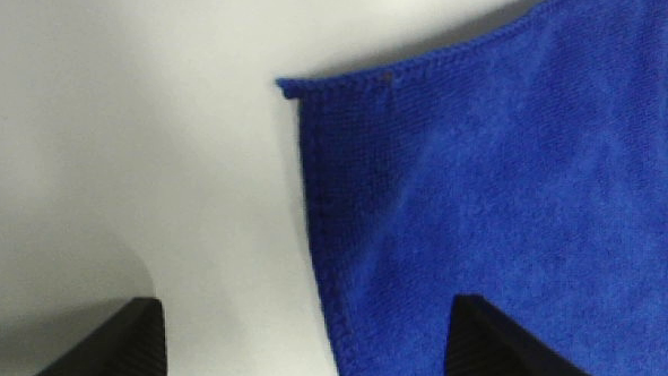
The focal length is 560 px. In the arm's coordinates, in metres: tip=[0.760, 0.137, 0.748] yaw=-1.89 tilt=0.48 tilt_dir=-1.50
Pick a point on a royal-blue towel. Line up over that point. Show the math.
Royal-blue towel: at (493, 167)
Where the gripper would land: (273, 310)
Gap right in the picture: about 0.067 m
Gap up in the picture: about 0.032 m
Picture right, in the arm's axes = (cos(yaw), sin(yaw)) = (cos(-1.89), sin(-1.89)) = (-0.314, -0.949)
Picture up, in the arm's axes = (-sin(yaw), cos(yaw)) = (0.949, -0.314)
Move = gap right * picture right + gap up * picture up = 0.067 * (-0.314, -0.949) + 0.032 * (0.949, -0.314) = (0.009, -0.074) m
Goal = tip + move = (0.760, 0.137) + (0.009, -0.074) = (0.769, 0.063) m
Distance to move = sqrt(0.009^2 + (-0.074)^2) = 0.075 m
Lined up already (within 0.02 m)? 0.075 >= 0.02, so no
